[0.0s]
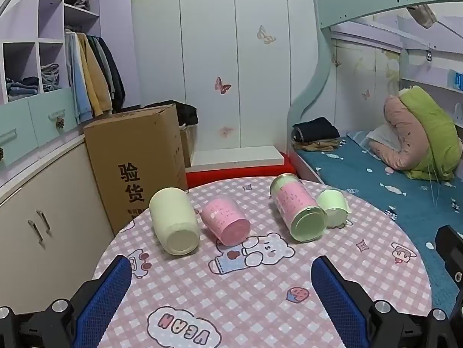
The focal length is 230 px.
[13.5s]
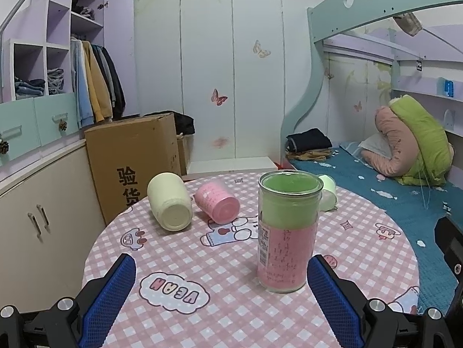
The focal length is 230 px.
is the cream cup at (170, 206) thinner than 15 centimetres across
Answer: Yes.
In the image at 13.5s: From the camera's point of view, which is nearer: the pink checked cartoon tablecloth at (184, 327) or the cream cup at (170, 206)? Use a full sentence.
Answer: Between the pink checked cartoon tablecloth at (184, 327) and the cream cup at (170, 206), the one more in the foreground is the pink checked cartoon tablecloth.
